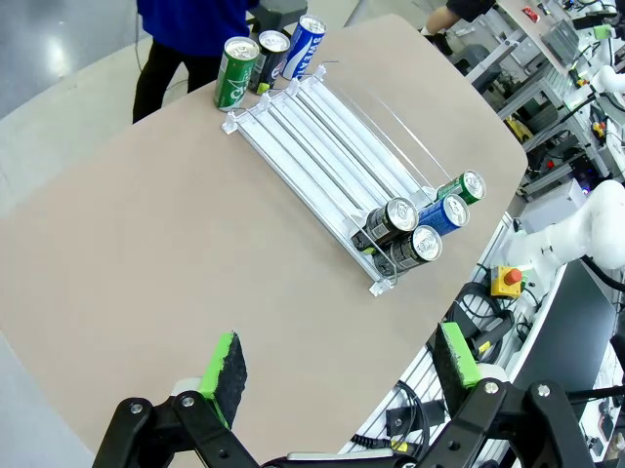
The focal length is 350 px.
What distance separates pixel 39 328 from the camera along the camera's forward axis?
1.215 feet

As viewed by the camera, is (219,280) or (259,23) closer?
(219,280)

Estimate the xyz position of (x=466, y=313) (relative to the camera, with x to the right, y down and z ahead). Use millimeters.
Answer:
(378, 183, 798)

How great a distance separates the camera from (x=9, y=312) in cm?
35.6

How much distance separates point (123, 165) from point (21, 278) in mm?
232

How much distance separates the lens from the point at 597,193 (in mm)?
663

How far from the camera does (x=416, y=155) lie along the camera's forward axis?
0.700 metres

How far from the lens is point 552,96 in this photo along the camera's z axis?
1.669 meters

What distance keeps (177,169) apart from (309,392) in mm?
389

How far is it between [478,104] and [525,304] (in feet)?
1.933

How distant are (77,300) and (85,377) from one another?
0.106 m

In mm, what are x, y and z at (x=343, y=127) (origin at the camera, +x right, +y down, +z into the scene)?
(59, -210, 644)

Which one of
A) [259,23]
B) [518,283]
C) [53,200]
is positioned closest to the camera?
[53,200]

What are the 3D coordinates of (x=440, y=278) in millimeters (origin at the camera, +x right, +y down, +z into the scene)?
(241, 74, 629)

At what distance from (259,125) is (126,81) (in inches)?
53.32

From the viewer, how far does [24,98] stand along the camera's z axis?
124.0 centimetres

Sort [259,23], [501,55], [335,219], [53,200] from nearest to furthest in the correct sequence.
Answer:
1. [53,200]
2. [335,219]
3. [259,23]
4. [501,55]

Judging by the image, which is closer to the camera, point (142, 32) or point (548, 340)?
point (548, 340)

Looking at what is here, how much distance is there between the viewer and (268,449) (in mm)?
434

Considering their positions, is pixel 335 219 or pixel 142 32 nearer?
pixel 335 219

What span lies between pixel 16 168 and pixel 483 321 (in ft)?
6.117

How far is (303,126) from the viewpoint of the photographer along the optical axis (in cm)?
61.1

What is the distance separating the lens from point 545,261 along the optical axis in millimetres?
793
